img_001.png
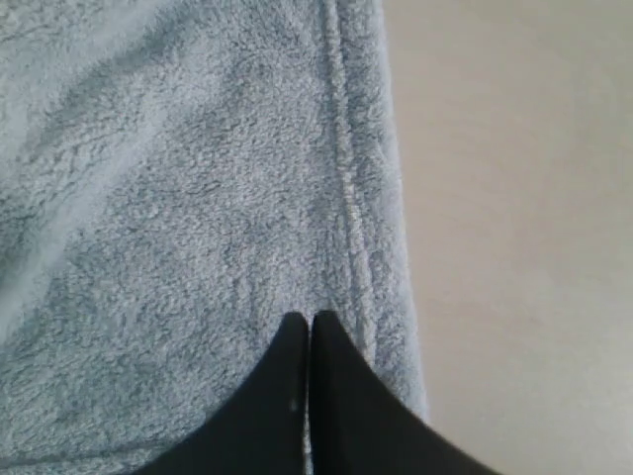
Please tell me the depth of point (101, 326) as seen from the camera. 145 mm
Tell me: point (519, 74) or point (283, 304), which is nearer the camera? point (283, 304)
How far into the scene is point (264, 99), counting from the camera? 164 mm
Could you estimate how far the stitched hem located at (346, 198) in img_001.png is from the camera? 168 mm
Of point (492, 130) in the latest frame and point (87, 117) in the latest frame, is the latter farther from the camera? no
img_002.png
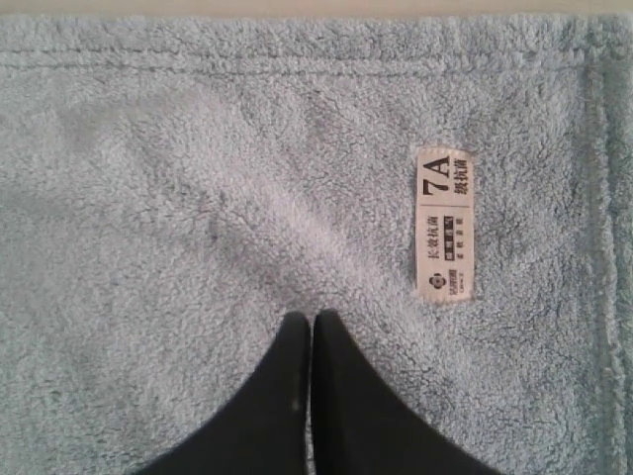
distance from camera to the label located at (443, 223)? 179 mm
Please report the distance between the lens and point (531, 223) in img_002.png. 177 mm
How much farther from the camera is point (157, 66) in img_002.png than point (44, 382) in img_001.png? 61 mm
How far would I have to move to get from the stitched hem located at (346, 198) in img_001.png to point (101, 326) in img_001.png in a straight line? 87 mm
